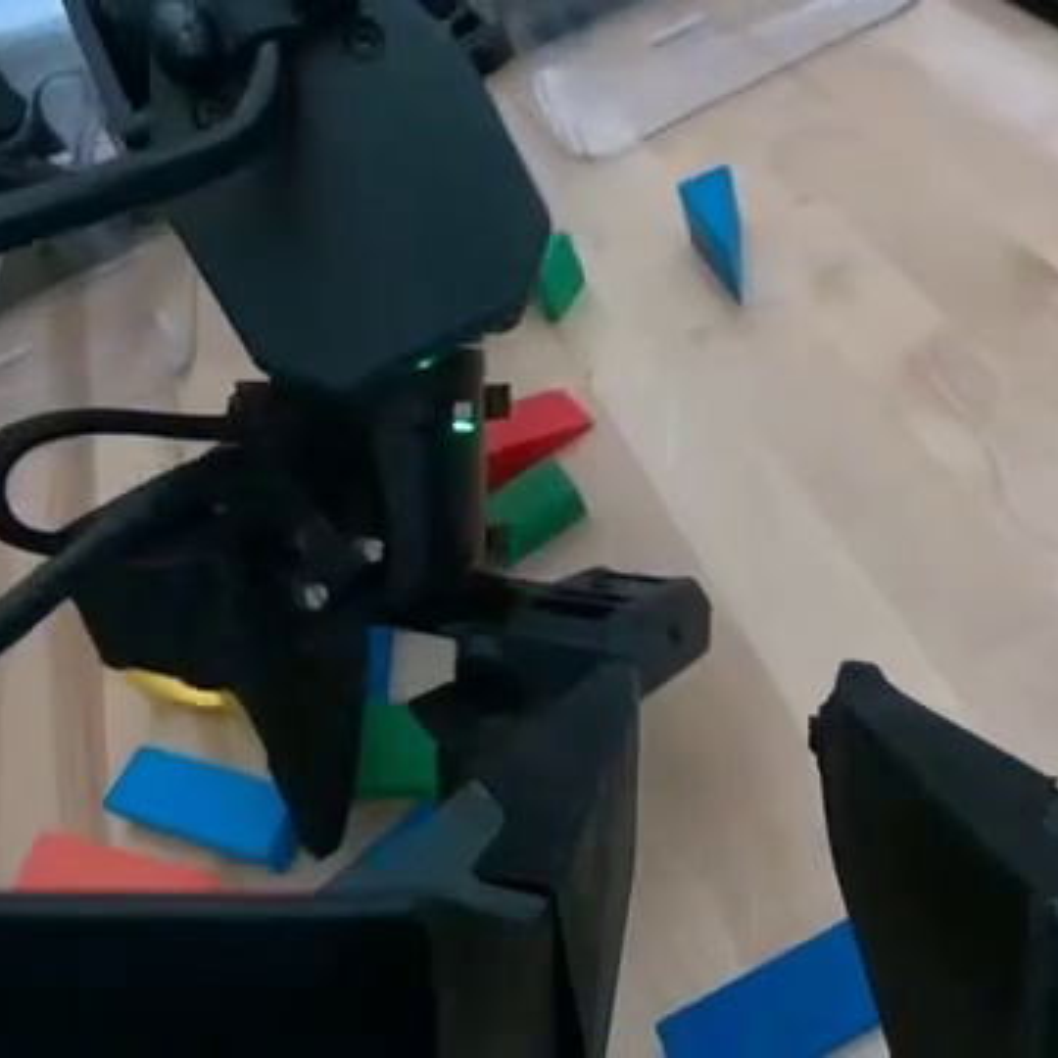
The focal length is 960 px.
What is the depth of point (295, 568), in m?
0.205
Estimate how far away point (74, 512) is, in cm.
45.3
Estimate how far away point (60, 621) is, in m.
0.411
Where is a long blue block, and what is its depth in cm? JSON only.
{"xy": [792, 1012], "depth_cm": 24.0}
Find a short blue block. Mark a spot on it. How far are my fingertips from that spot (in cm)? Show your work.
Where the fingertips would meet: at (744, 695), depth ≈ 10.9 cm
Short blue block: at (189, 797), depth ≈ 32.3 cm
Ahead = object depth - fingertip depth = 32.3 - 10.9 = 21.4 cm
Right of the fingertips ≈ -16.8 cm
Down from the fingertips ≈ 7.2 cm
Straight-line distance = sqrt(ahead^2 + right^2 + down^2) = sqrt(21.4^2 + (-16.8)^2 + 7.2^2) = 28.1 cm
